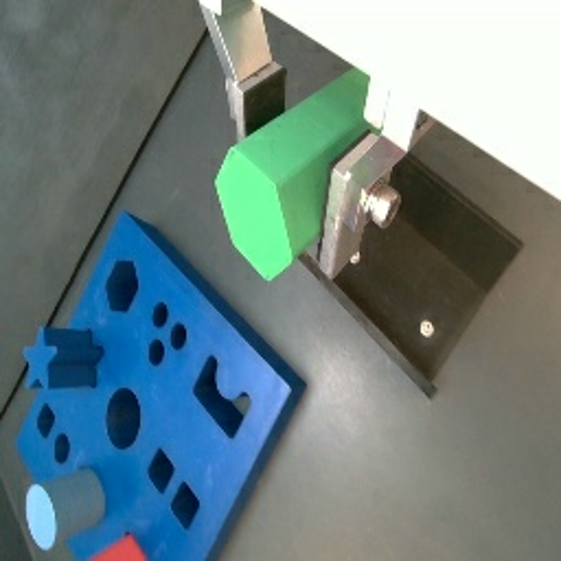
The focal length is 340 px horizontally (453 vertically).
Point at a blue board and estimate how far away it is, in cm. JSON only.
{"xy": [178, 408], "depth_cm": 30.7}
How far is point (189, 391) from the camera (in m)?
0.30
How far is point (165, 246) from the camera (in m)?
0.36
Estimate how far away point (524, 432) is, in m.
0.26
